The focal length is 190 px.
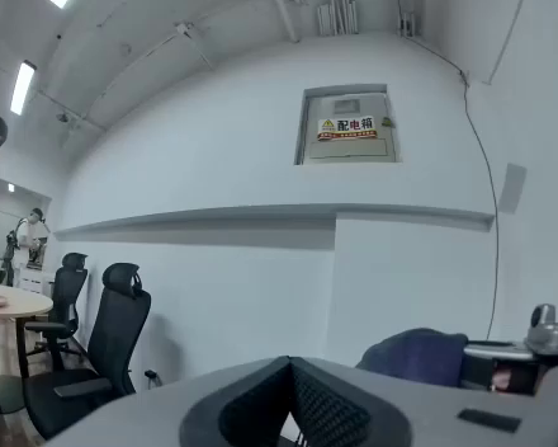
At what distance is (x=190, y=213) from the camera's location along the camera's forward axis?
1088mm

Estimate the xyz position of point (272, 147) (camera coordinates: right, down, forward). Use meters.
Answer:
(-0.036, -0.381, 0.962)

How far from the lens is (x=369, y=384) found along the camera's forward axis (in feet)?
0.197

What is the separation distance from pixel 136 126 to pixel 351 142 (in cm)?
233.7

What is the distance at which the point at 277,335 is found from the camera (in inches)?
31.43

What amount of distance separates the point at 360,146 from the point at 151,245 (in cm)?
151.3

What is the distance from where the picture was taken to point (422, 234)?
2.061 feet

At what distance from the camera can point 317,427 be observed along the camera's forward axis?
2.28 inches

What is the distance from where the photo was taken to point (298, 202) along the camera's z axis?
2.620 feet

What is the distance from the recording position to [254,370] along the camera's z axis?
0.079 meters

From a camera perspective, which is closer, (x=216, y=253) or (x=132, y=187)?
(x=216, y=253)

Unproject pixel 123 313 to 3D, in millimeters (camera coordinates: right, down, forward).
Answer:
(-858, 443, 808)

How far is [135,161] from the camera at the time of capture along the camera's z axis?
1.547m

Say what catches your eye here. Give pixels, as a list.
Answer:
- cloth (417,354)

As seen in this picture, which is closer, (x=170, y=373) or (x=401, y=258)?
(x=401, y=258)

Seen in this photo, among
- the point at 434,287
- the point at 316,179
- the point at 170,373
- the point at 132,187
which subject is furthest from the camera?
the point at 132,187

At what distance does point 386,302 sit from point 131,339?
116.8cm

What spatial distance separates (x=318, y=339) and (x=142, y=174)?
1708 millimetres
